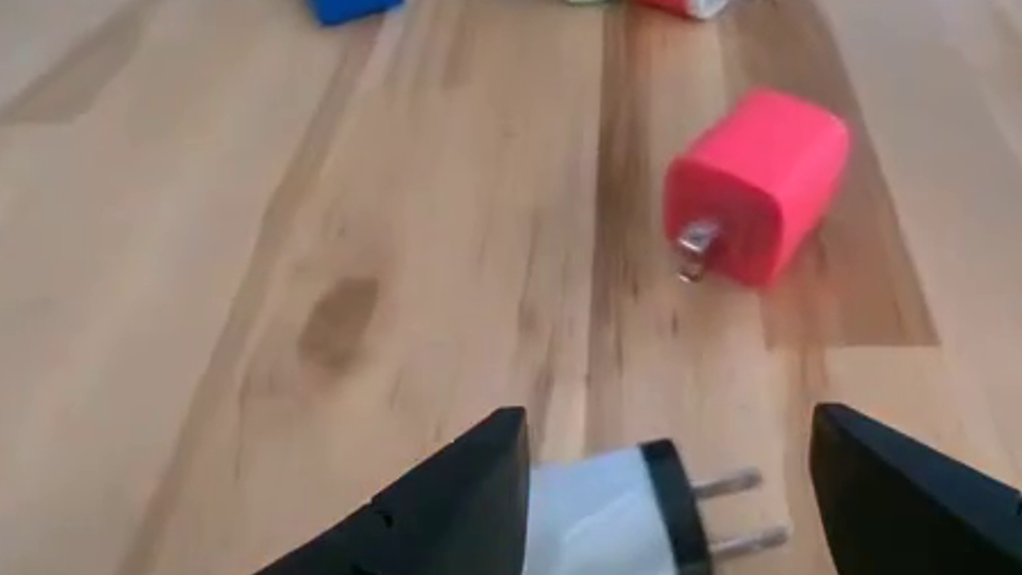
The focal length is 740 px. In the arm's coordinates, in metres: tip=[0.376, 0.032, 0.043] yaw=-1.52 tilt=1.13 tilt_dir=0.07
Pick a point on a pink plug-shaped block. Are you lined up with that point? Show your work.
Pink plug-shaped block: at (753, 179)
Where the gripper would land, going straight down: (684, 490)
Offset right in the picture: about 0.022 m
Offset up in the picture: about 0.078 m
Picture right, in the arm's axes = (cos(yaw), sin(yaw)) = (cos(-1.52), sin(-1.52)) = (0.051, -0.999)
Picture up, in the arm's axes = (-sin(yaw), cos(yaw)) = (0.999, 0.051)
Move = offset right * picture right + offset up * picture up = 0.022 * (0.051, -0.999) + 0.078 * (0.999, 0.051) = (0.079, -0.018) m
Target = tip + move = (0.376, 0.032) + (0.079, -0.018) = (0.455, 0.014) m
Length of the move = sqrt(0.079^2 + (-0.018)^2) = 0.081 m
Lined up (within 0.02 m)? 0.081 >= 0.02, so no
